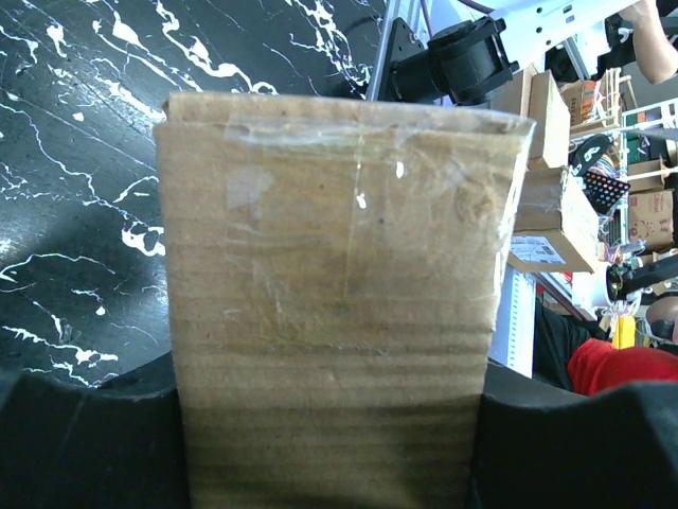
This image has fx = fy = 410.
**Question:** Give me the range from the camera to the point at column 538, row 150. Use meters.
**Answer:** It's roughly 0.71 m from the lens.

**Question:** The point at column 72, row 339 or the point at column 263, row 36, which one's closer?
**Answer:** That's the point at column 72, row 339.

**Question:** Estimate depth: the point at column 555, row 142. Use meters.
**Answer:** Looks like 0.76 m.

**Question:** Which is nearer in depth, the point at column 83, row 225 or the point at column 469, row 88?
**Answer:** The point at column 83, row 225, by the look of it.

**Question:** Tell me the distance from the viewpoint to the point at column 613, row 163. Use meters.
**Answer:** Looks like 3.33 m.

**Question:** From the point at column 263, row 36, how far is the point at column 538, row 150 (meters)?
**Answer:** I'd say 0.52 m.

